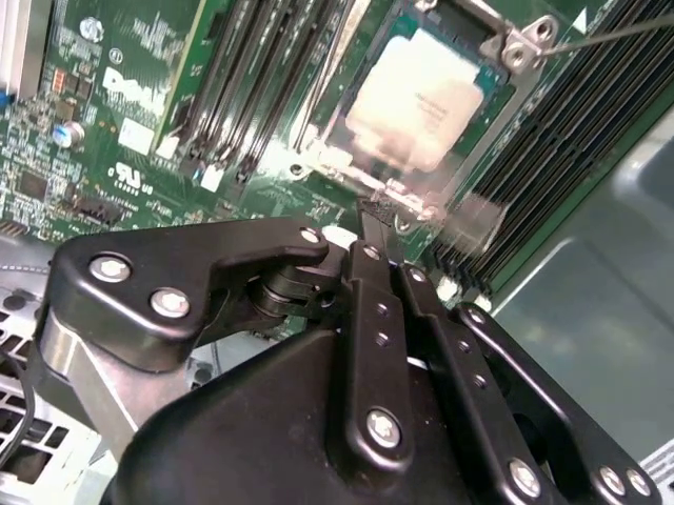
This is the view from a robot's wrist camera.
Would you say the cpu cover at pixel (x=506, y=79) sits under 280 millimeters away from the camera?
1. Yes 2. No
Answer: 1.
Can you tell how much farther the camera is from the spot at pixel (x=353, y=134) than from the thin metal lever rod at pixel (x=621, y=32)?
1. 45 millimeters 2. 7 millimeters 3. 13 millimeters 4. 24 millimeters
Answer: 1.
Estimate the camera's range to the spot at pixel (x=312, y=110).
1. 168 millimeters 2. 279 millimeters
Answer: 1.
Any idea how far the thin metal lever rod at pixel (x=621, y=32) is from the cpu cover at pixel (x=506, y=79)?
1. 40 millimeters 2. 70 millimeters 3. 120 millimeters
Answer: 1.
